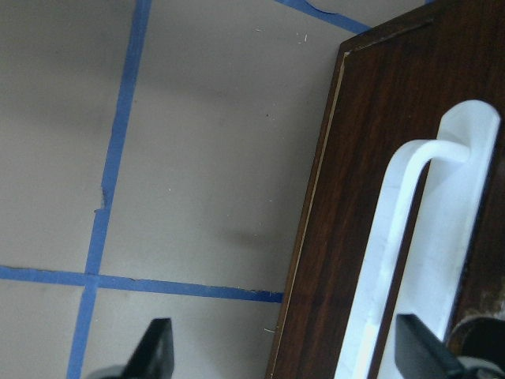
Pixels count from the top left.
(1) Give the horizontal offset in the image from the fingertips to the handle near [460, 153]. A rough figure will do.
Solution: right: 7 centimetres
